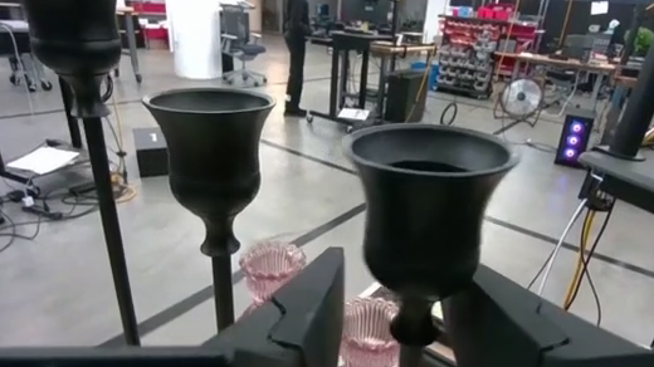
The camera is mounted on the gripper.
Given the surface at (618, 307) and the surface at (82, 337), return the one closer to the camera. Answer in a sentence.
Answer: Depth-wise, of the surface at (618, 307) and the surface at (82, 337), the nearer is the surface at (82, 337).
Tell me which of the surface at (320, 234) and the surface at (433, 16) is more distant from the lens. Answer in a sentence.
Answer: Between the surface at (320, 234) and the surface at (433, 16), the more distant from the lens is the surface at (433, 16).
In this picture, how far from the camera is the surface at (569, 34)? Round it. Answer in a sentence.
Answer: The depth at the surface at (569, 34) is 15 ft.
